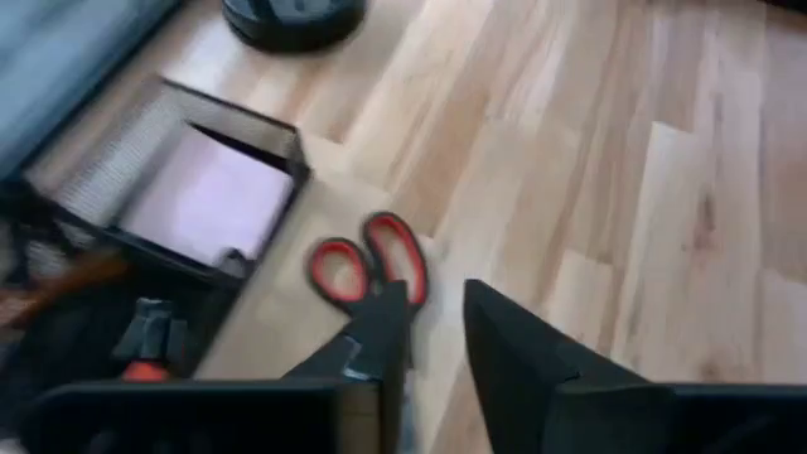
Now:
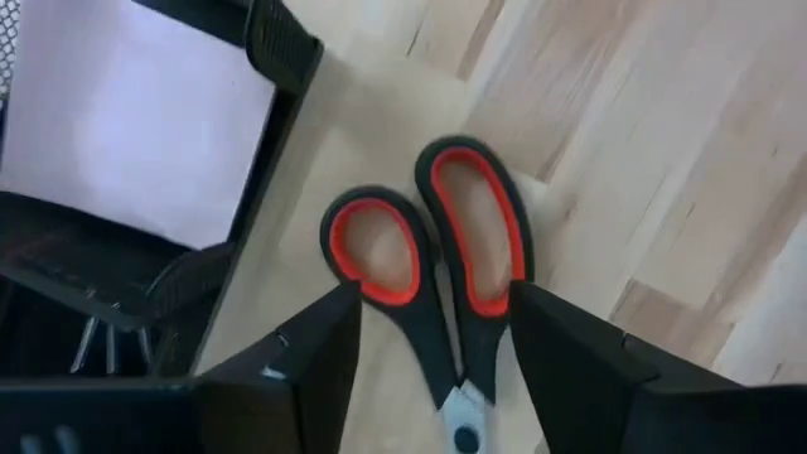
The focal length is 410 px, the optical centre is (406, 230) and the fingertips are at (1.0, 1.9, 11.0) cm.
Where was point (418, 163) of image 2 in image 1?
[363, 224]
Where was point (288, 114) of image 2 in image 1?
[293, 200]
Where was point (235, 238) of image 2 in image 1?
[260, 259]
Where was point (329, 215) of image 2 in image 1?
[313, 250]
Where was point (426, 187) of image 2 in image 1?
[368, 237]
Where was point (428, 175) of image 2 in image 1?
[369, 231]
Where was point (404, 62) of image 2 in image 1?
[355, 183]
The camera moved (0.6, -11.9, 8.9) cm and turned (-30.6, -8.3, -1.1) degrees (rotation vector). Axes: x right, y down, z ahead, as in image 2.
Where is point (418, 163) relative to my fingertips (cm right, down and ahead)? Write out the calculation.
Same point in image 1: (363, 224)
Lens distortion: small
Without the rotation = (363, 224) rotated by (30.6, 8.3, 1.1) degrees = (424, -21)
Disparity in y = -21 - 163 = -184 px
Pixels from centre = -21 - 230 = -251 px
Depth = (focal length × move down - pixels from centre × move ahead) / disparity = (410 × (-11.9) - (-251) × 8.9) / (-184) = (-4879 - (-2233.9)) / (-184) = -2645.1 / (-184) = 14.4 cm
Right of the camera = (x - centre x) × depth / focal length = (418 - 406) × 14.4 / 410 = 0.4 cm
Down from the camera = (y - centre y) × depth / focal length = (163 - 230) × 14.4 / 410 = -2.4 cm
Offset = (right, down, depth) - fingertips = (0.4, -2.4, 14.4) - (1.0, 1.9, 11.0) = (-0.6, -4.3, 3.4) cm
If I closed now, would that point be between the fingertips? no
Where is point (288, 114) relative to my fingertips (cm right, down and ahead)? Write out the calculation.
Same point in image 1: (293, 200)
Lens distortion: small
Without the rotation = (293, 200) rotated by (30.6, 8.3, 1.1) degrees = (343, -52)
Disparity in y = -52 - 114 = -166 px
Pixels from centre = -52 - 230 = -282 px
Depth = (focal length × move down - pixels from centre × move ahead) / disparity = (410 × (-11.9) - (-282) × 8.9) / (-166) = (-4879 - (-2509.8)) / (-166) = -2369.2 / (-166) = 14.3 cm
Right of the camera = (x - centre x) × depth / focal length = (288 - 406) × 14.3 / 410 = -4.1 cm
Down from the camera = (y - centre y) × depth / focal length = (114 - 230) × 14.3 / 410 = -4.0 cm
Offset = (right, down, depth) - fingertips = (-4.1, -4.0, 14.3) - (1.0, 1.9, 11.0) = (-5.1, -5.9, 3.3) cm
If I closed now, would that point be between the fingertips? no
